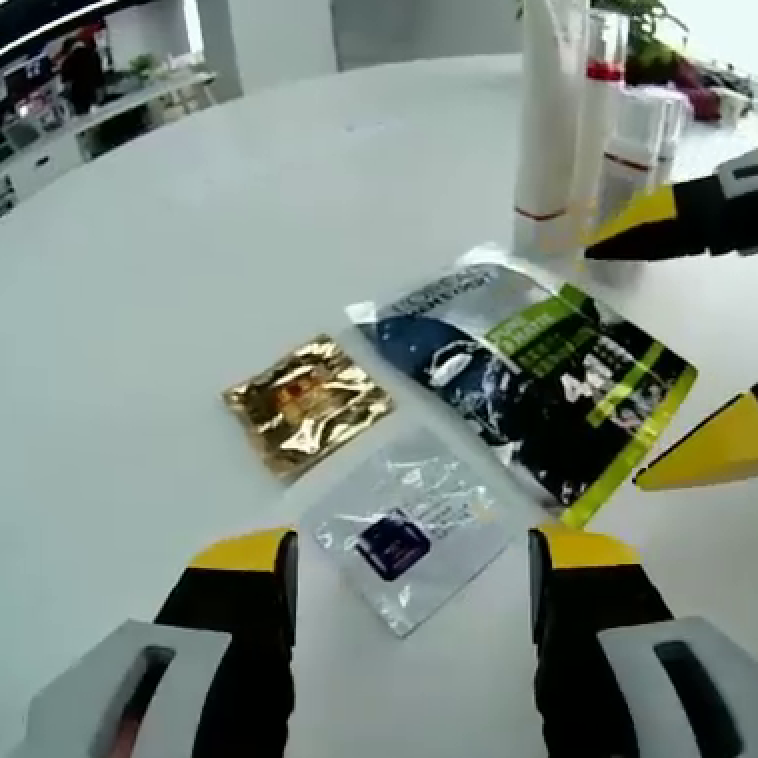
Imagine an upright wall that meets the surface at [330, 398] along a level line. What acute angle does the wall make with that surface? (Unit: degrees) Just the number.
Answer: 90
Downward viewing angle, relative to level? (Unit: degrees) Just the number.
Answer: 49
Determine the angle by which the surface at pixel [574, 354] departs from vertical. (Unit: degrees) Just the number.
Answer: 88
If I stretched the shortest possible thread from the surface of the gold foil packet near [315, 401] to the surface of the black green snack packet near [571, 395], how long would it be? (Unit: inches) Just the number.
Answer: 0.6
